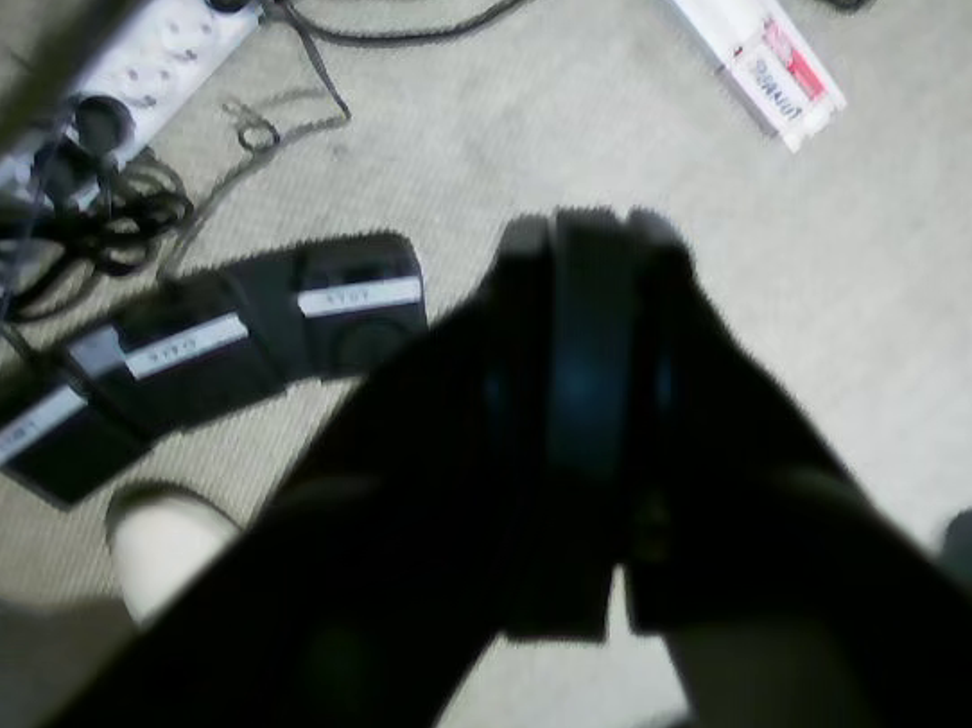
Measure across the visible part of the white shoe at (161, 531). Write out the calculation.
Real span ≈ 9.0 cm
Opposite edges: (115, 578), (196, 497)
Span in pixels = sqrt((196 - 115)^2 + (578 - 497)^2) = 115 px
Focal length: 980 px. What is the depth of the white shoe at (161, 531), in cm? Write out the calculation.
Depth = focal length * real span / span in pixels = 980 * 9.0 / 115 = 76.7 cm
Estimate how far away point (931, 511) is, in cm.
107.3
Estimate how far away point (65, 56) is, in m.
0.69
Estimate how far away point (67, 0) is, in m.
0.67
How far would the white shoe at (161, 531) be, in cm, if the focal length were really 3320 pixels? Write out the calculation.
Depth = focal length * real span / span in pixels = 3320 * 9.0 / 115 = 259.8 cm
